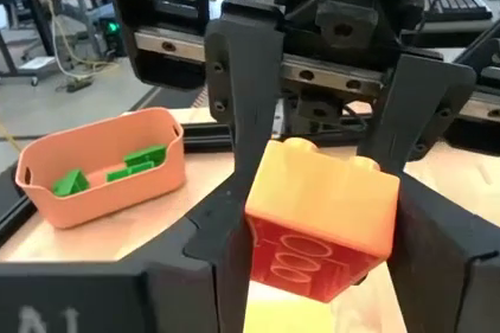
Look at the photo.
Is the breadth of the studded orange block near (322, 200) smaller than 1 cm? Nope.
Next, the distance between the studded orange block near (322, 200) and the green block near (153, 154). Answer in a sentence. As the crow flies, the studded orange block near (322, 200) to the green block near (153, 154) is 20.3 in.
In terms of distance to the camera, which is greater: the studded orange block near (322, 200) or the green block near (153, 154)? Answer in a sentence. Of the studded orange block near (322, 200) and the green block near (153, 154), the more remote from the camera is the green block.
